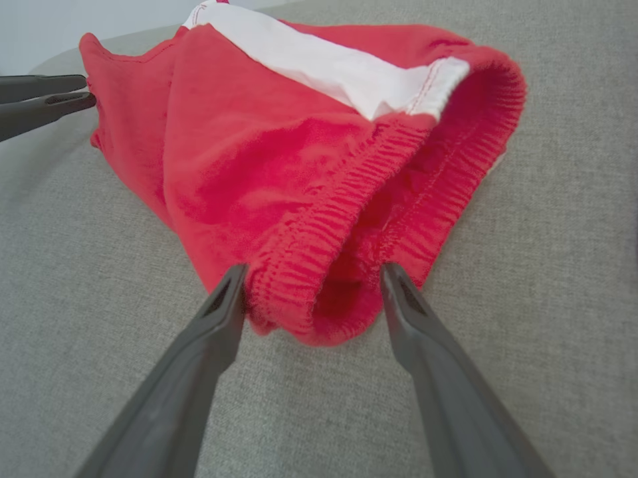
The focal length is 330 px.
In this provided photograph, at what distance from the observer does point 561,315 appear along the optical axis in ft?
0.33

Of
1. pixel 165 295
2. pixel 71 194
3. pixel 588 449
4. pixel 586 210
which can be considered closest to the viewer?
pixel 588 449

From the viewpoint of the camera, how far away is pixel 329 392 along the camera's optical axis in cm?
11.4

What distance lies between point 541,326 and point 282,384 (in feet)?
0.29

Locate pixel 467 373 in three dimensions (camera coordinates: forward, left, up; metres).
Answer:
(0.067, -0.031, -0.028)

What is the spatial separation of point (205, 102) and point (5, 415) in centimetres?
19.0

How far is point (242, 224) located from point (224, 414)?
0.234 feet

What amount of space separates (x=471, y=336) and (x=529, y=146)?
83 mm

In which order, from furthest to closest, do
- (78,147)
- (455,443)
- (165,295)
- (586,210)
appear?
(78,147)
(165,295)
(586,210)
(455,443)

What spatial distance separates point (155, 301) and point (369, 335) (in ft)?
0.33

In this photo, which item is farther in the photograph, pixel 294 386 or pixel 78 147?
pixel 78 147

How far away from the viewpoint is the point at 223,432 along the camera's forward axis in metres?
0.12

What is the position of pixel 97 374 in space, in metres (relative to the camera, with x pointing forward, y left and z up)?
(0.148, 0.101, -0.062)

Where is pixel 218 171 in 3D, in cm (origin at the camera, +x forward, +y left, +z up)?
(12.9, 4.0, 2.7)

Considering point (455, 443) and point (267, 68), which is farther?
point (267, 68)

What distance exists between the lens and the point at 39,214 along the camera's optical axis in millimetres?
216

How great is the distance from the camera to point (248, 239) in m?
0.12

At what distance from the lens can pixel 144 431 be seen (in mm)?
57

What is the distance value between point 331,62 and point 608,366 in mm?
157

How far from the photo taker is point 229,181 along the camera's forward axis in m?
0.13

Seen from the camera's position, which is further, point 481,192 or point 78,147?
point 78,147

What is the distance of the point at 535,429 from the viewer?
0.303ft

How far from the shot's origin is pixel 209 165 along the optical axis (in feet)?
0.42
